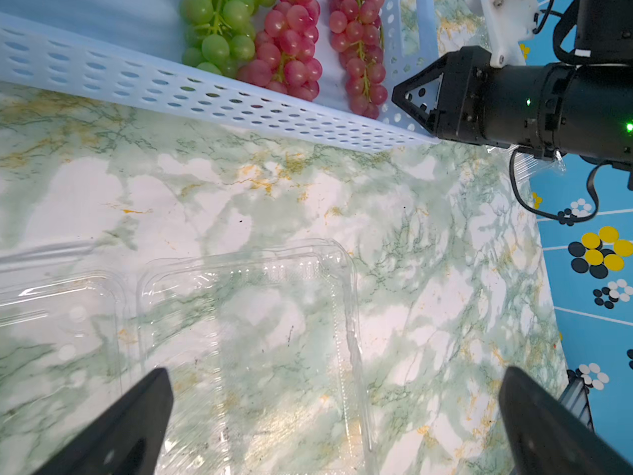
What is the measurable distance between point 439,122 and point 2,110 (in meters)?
0.278

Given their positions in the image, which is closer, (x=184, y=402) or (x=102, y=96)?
(x=102, y=96)

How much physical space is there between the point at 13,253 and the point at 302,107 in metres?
0.180

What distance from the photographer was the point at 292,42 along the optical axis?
259 mm

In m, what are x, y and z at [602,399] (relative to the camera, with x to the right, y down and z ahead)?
(0.543, 0.284, 0.655)

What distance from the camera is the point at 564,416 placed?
2.94 inches

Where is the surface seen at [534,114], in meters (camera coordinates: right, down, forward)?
(0.147, -0.078, 0.213)

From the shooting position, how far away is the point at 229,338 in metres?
0.260

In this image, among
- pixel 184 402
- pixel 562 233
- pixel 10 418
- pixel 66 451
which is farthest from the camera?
pixel 562 233

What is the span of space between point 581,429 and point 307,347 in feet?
0.792

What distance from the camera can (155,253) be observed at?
23.0 cm

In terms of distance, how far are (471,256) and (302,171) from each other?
0.970 feet

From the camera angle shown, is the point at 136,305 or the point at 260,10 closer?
the point at 136,305

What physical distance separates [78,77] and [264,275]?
172 millimetres

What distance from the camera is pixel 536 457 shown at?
83 mm

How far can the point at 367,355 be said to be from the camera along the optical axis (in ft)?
1.122

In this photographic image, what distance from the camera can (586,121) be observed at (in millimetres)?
193

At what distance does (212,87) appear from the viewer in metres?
0.184

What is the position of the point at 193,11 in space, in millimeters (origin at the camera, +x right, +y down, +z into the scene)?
(-86, -150, 223)

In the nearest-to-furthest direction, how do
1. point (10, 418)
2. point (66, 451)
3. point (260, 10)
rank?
1. point (66, 451)
2. point (10, 418)
3. point (260, 10)

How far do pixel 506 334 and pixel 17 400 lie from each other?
1.793 feet

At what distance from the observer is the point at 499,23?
0.244m
